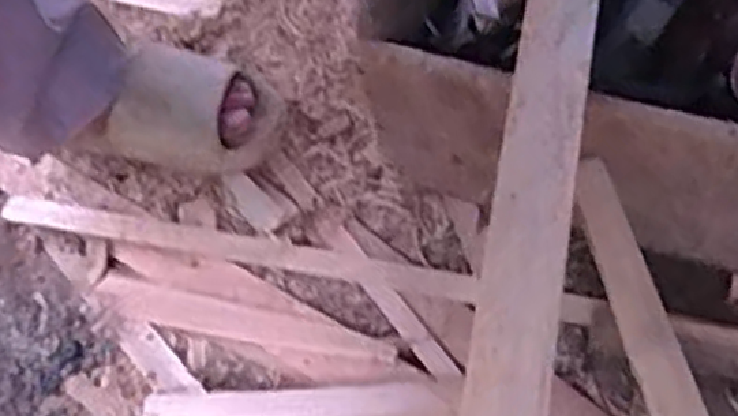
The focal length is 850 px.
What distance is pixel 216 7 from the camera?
1.034 metres

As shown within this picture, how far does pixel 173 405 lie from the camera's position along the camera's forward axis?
0.791 meters

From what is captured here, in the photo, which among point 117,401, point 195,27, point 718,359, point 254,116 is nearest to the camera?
point 718,359

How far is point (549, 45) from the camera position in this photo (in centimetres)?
61.9

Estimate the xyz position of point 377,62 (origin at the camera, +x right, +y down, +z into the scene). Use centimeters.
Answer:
(0.8, -12.2, 72.0)

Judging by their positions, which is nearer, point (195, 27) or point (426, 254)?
point (426, 254)

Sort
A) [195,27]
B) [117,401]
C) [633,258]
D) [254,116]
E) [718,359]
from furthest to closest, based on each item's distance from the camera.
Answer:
[195,27] > [254,116] > [117,401] > [718,359] > [633,258]

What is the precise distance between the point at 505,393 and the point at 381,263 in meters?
0.329

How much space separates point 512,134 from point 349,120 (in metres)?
0.361

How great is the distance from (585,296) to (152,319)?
416mm

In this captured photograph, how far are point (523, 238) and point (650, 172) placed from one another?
0.481 feet

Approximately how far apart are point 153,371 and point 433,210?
30.6 centimetres

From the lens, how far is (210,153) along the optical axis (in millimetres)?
892

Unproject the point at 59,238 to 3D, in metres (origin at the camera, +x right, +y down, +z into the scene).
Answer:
(-0.313, 0.031, 0.928)

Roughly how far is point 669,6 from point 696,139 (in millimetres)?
160

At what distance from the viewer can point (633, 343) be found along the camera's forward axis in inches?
23.76

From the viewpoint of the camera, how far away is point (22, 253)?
945mm

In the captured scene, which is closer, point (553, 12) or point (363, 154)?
point (553, 12)

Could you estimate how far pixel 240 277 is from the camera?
0.863 meters

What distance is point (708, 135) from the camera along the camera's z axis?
1.999 feet

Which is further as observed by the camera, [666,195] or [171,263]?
[171,263]

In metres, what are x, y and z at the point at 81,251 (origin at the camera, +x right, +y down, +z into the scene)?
(-0.288, 0.045, 0.916)

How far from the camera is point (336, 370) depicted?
79.7 centimetres
